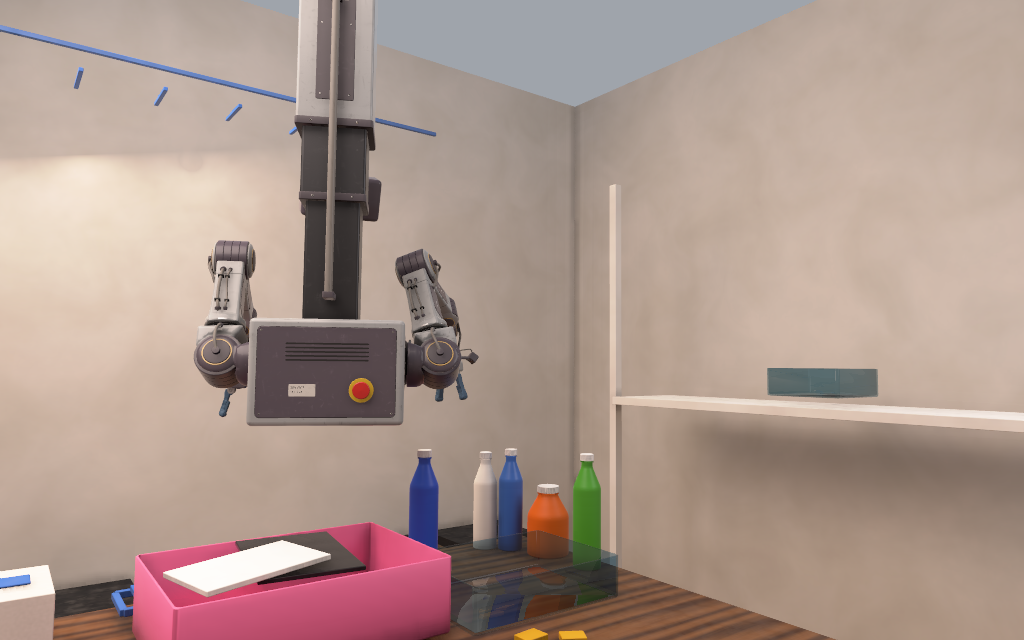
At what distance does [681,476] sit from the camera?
10.165 feet

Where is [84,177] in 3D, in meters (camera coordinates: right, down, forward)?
(-1.490, -0.497, 2.371)

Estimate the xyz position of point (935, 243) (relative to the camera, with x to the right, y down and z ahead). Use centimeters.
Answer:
(143.2, -25.9, 230.0)

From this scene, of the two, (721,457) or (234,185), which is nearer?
(234,185)

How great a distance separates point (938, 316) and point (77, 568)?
3025 millimetres

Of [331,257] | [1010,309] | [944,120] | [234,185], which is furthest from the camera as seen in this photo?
[234,185]

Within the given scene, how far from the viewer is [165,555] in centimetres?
129.6

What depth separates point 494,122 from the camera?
346.3 centimetres

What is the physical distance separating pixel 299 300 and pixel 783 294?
197.2 cm

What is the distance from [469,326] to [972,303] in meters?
2.029

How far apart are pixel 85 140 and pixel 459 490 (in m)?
2.082

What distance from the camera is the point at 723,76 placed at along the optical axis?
9.909 feet

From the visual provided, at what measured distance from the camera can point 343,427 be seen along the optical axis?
2898mm

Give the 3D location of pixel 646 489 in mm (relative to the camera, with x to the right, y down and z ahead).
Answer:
(644, 812, 3260)

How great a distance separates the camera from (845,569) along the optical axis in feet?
8.163

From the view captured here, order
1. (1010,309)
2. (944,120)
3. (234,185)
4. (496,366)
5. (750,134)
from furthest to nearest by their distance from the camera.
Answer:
(496,366), (750,134), (234,185), (944,120), (1010,309)

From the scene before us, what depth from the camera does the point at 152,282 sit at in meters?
2.483

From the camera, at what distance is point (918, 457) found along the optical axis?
90.96 inches

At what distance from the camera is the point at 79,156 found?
236.5 centimetres

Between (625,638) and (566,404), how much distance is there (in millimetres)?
2417

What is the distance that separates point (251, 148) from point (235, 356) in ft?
5.346

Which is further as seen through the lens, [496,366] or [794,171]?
[496,366]
